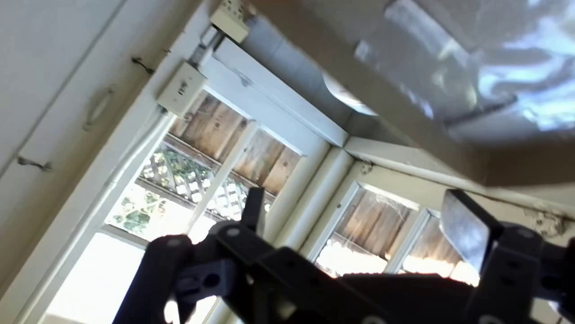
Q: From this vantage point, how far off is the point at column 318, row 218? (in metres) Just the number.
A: 0.962
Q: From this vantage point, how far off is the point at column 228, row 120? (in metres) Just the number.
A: 2.423
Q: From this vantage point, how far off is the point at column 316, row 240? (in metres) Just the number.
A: 0.922
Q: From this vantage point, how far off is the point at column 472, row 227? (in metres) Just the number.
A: 0.135
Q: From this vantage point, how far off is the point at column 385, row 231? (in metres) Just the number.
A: 0.779
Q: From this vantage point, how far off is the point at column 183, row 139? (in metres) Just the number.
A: 2.355
